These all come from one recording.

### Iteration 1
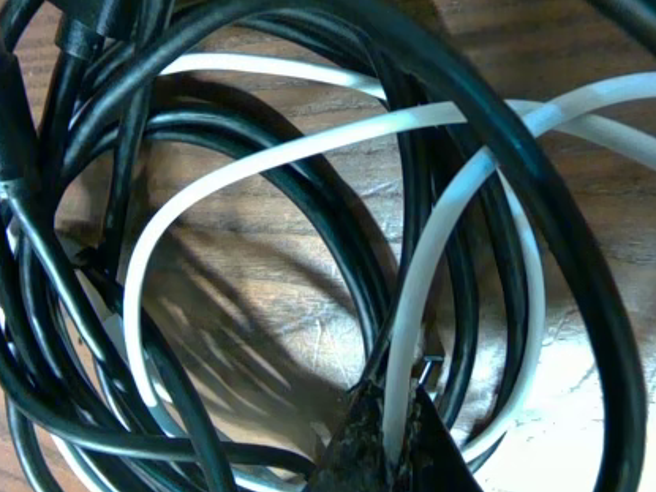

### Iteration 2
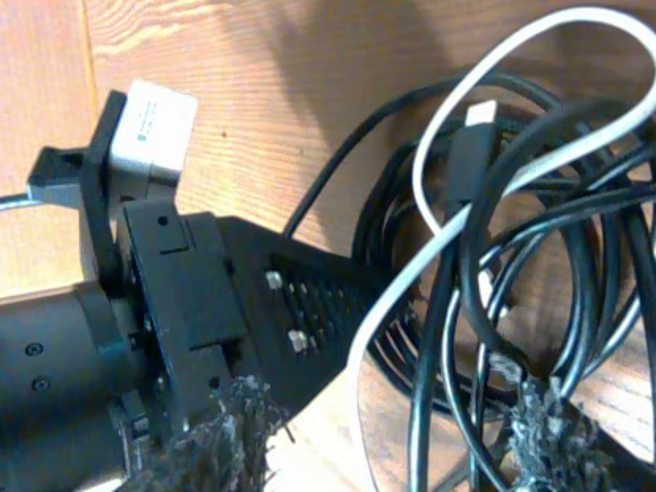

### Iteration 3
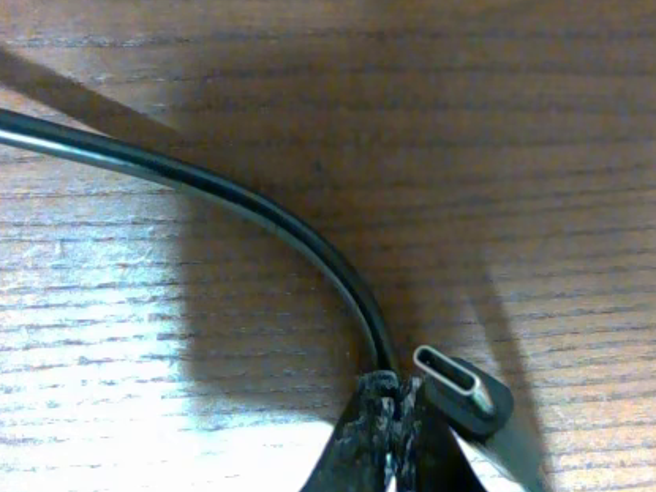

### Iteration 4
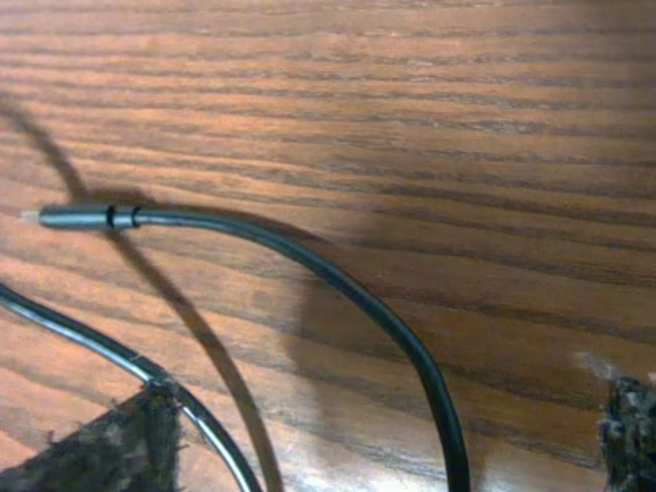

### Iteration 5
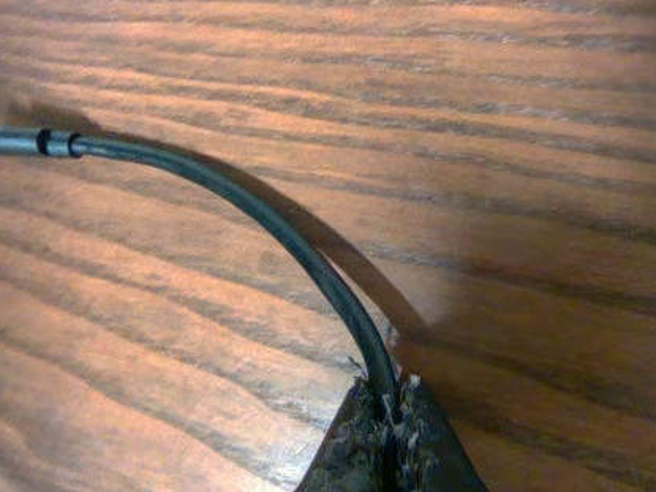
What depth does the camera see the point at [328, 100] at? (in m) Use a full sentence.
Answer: The camera is separated from the point at [328, 100] by 0.111 m.
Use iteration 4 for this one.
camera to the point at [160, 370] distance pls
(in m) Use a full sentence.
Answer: In camera coordinates, the point at [160, 370] has a depth of 0.150 m.
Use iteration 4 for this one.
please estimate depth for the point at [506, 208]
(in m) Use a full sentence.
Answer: The distance between the lens and the point at [506, 208] is 0.122 m.
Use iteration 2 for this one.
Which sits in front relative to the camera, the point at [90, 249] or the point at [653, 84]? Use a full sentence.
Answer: Between the point at [90, 249] and the point at [653, 84], the one that comes first in depth is the point at [653, 84].
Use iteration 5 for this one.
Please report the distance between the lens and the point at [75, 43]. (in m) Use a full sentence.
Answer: The z-distance from the camera to the point at [75, 43] is 0.141 m.
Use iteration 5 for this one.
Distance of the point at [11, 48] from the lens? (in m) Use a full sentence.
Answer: Along the camera's viewing axis, the point at [11, 48] is 0.151 m out.
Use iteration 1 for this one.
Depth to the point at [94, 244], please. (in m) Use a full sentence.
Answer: The camera sees the point at [94, 244] at a depth of 0.143 m.
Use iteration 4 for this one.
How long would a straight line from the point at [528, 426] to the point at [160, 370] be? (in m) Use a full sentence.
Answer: Going straight from the point at [528, 426] to the point at [160, 370] covers 0.100 m.
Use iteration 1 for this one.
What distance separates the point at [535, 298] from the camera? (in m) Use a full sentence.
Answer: Relative to the camera, the point at [535, 298] sits at a depth of 0.092 m.
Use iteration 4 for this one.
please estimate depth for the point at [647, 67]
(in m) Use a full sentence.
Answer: The point at [647, 67] appears at a camera distance of 0.115 m.
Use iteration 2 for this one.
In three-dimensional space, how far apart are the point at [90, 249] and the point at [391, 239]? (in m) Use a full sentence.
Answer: In the real scene, the point at [90, 249] and the point at [391, 239] are separated by 0.104 m, point to point.
